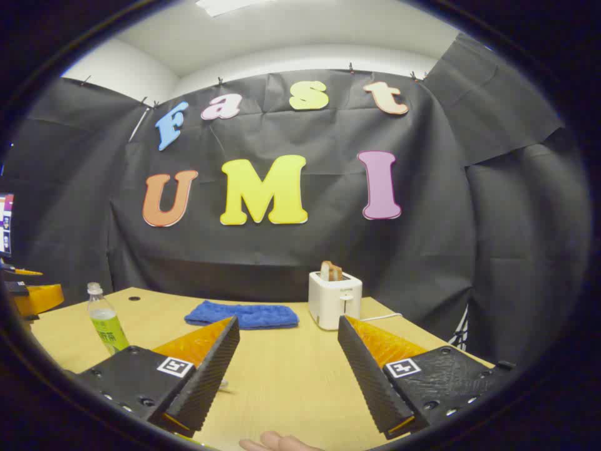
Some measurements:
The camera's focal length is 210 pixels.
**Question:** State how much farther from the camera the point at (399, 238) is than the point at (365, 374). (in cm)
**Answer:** ~60.7 centimetres.

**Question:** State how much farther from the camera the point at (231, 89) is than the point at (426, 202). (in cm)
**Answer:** ~25.5 centimetres.

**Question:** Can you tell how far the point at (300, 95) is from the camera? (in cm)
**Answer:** ~85.7 centimetres.

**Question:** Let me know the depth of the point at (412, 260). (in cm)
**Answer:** ~66.2 centimetres.

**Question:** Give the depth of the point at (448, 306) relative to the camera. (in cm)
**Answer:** ~57.2 centimetres.

